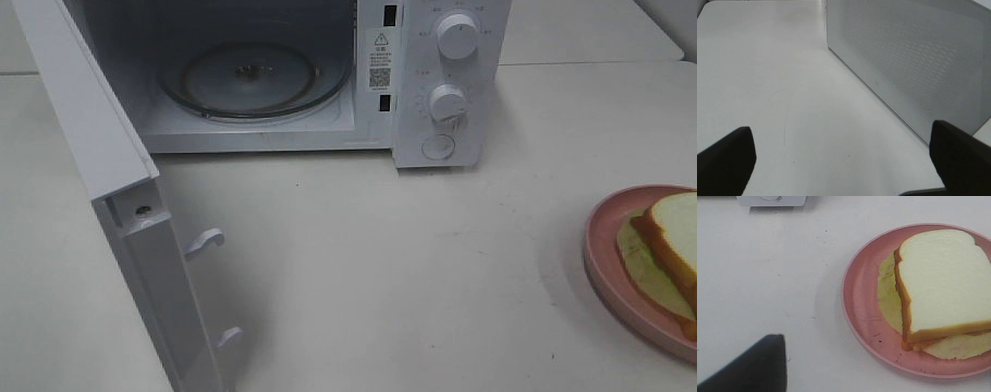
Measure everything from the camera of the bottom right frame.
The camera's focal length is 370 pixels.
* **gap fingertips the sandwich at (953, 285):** 265 millimetres
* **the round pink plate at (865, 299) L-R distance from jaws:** left 22 millimetres
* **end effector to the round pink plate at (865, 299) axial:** 277 millimetres
